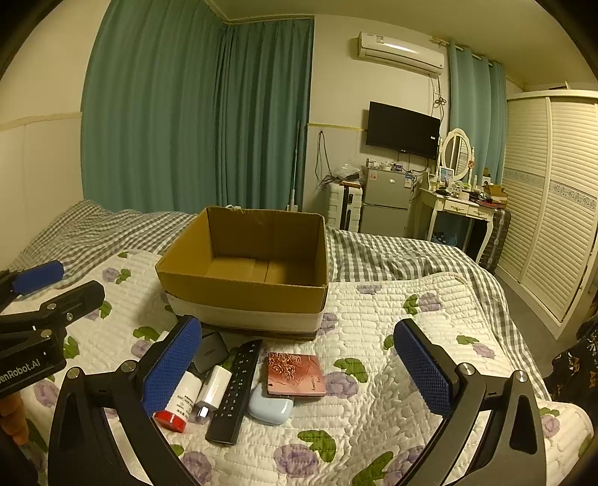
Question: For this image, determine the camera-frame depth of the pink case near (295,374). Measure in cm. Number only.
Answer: 24.4

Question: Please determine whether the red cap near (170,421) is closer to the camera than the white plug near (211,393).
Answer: yes

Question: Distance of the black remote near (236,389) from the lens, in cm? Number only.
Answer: 21.9

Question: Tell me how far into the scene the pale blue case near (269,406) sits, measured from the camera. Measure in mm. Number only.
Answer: 206

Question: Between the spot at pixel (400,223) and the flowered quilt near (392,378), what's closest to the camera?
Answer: flowered quilt near (392,378)

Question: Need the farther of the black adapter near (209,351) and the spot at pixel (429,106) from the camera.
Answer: spot at pixel (429,106)

